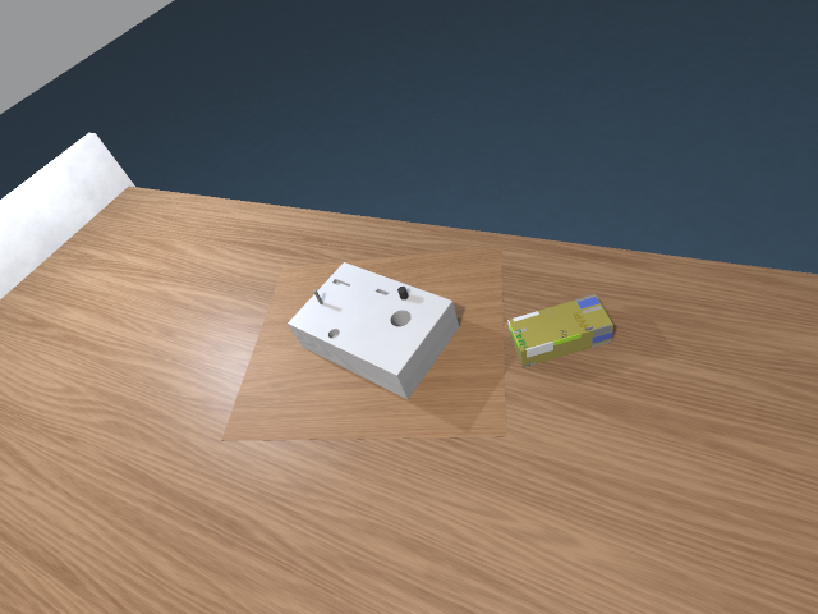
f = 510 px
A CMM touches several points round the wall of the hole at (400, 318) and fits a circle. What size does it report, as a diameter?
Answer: 1 inch
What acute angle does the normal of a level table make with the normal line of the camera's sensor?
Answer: 43 degrees
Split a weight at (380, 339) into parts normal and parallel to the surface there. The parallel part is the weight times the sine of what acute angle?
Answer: 0 degrees
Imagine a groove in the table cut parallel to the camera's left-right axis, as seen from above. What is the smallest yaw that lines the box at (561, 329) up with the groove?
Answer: 11 degrees
